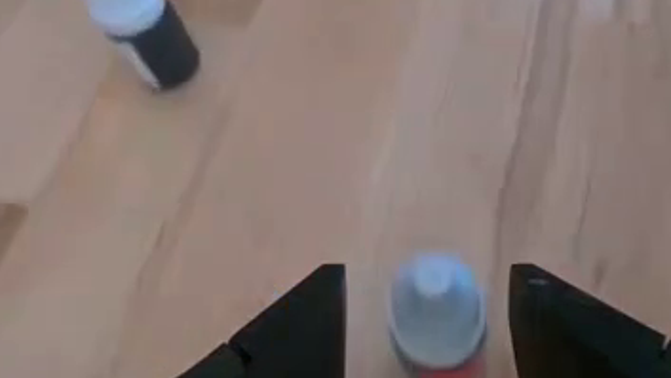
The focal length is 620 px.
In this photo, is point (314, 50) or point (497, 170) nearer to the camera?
point (497, 170)

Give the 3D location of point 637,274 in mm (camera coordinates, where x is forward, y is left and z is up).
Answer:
(135, -68, -19)

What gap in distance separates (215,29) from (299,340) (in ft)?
0.444

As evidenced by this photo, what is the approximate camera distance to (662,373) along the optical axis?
6.4 centimetres

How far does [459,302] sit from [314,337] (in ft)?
0.123

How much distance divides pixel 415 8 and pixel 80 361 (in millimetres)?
129

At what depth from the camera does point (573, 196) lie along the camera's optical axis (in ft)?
0.478

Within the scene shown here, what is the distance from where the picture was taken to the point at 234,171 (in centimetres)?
16.5

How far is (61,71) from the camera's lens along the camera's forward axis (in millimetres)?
192

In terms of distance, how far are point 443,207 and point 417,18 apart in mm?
61

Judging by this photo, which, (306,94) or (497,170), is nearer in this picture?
(497,170)

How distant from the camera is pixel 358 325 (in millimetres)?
141

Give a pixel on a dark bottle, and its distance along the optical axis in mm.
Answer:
(137,14), 157 mm

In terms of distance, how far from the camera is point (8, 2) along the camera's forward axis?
20.9cm

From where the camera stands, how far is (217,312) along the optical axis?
0.489 ft

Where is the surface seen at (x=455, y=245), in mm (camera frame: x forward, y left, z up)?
(146, -29, -14)

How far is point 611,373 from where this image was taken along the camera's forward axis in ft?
0.219

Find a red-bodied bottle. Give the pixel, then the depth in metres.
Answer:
(436, 312), 0.106 metres
